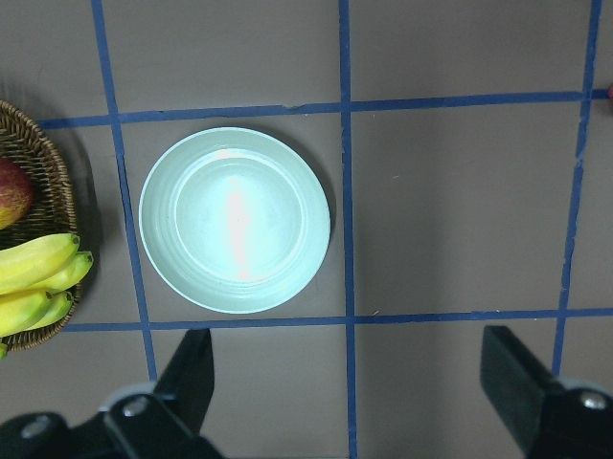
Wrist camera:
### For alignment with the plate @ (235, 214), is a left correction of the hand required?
yes

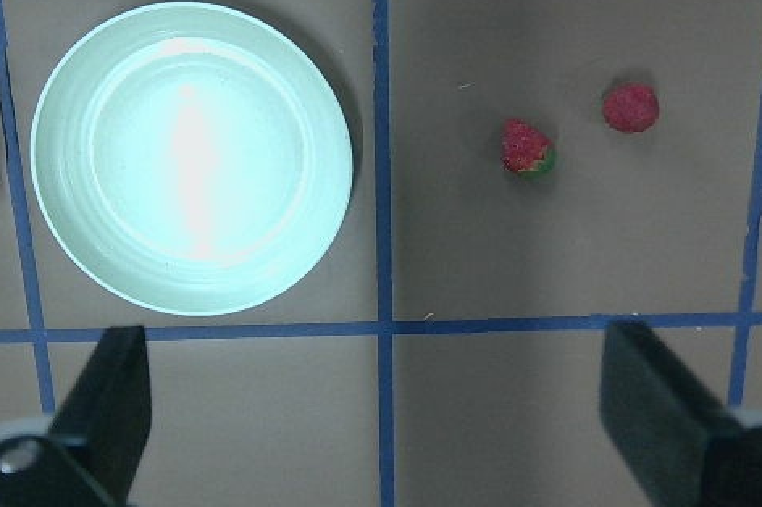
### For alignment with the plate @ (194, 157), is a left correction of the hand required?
yes

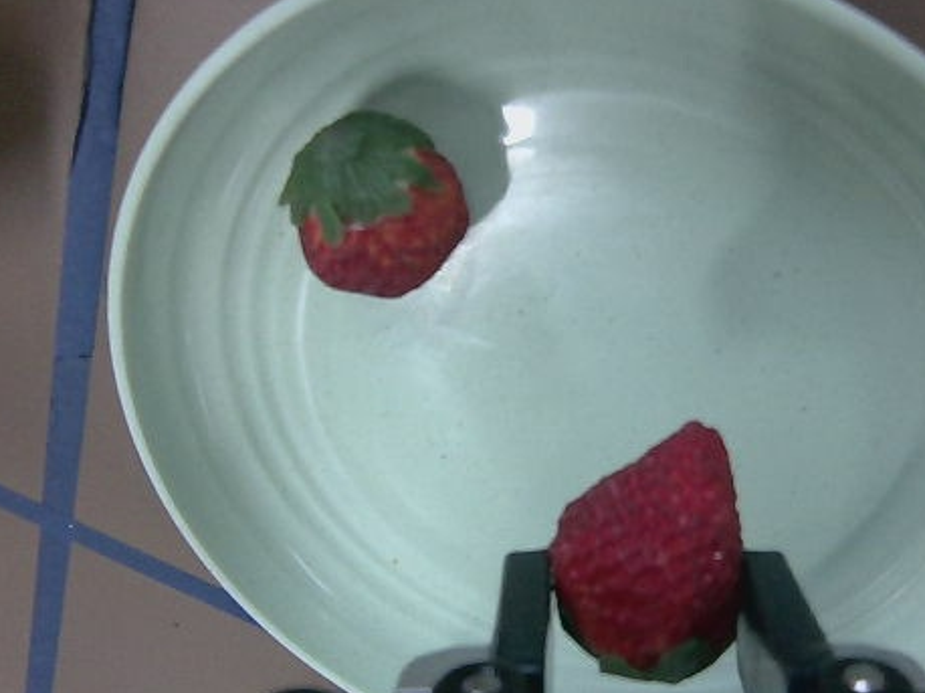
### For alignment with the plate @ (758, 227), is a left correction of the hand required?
no

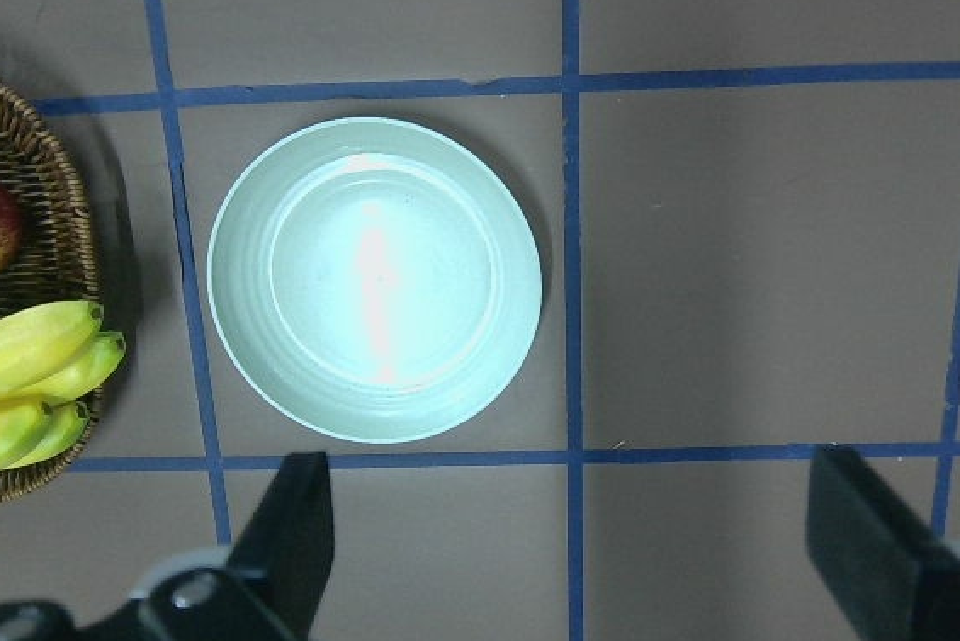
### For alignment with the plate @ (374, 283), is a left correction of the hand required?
yes

